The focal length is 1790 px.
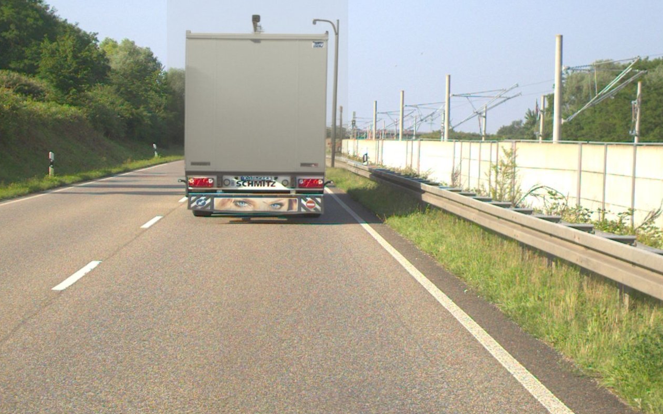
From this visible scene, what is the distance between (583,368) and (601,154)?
55.4m

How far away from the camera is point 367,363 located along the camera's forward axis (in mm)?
12004

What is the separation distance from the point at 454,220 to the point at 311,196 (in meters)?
2.74

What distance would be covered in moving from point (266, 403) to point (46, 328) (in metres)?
4.01

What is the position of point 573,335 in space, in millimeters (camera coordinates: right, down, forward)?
(1746, 921, 12991)

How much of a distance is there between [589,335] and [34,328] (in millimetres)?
4212

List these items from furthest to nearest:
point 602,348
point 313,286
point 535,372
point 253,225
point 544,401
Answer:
point 253,225
point 313,286
point 602,348
point 535,372
point 544,401

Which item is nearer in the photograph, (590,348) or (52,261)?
(590,348)

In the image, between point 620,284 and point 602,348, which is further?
point 620,284

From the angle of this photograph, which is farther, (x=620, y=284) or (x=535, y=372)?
(x=620, y=284)

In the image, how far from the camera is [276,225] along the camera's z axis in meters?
29.0

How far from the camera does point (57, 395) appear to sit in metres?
10.3

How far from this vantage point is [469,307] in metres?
15.8

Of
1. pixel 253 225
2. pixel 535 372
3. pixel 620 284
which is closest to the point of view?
pixel 535 372

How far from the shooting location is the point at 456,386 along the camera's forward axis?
35.7 feet

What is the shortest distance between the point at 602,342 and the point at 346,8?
17954mm

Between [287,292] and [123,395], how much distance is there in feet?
21.8

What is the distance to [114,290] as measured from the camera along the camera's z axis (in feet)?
55.3

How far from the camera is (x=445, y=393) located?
10.6 metres

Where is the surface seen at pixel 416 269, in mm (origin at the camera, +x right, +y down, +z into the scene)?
(955, 696, 20012)

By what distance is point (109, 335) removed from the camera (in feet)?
44.1

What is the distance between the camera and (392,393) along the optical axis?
10.6 m

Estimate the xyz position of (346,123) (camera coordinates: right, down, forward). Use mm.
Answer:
(246, -1377, 29652)
